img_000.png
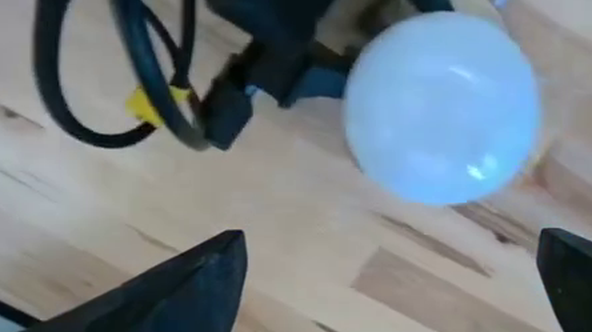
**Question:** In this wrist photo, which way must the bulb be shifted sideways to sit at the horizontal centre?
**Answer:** Left

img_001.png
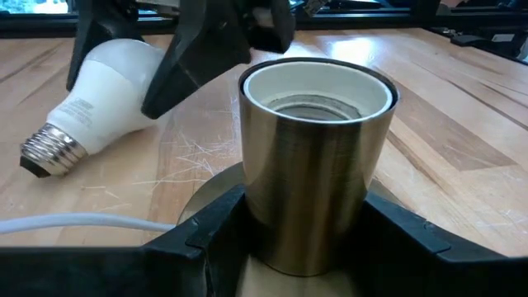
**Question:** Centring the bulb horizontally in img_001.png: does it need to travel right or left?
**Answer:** Right

